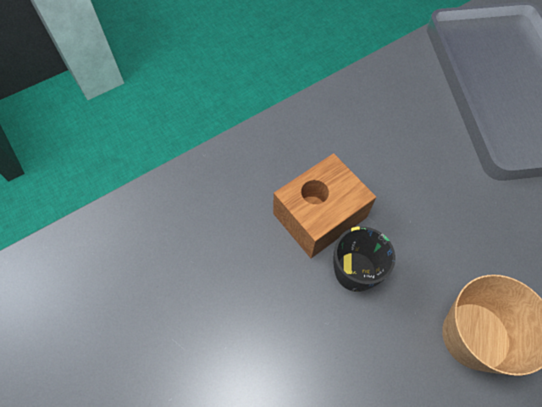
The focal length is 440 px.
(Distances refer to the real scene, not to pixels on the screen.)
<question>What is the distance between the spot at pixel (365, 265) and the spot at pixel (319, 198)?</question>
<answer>3.9 inches</answer>
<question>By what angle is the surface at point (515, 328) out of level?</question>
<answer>79 degrees</answer>
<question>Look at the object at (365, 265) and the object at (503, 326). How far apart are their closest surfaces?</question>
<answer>2.7 inches</answer>
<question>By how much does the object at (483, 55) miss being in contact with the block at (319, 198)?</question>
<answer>7.0 inches</answer>
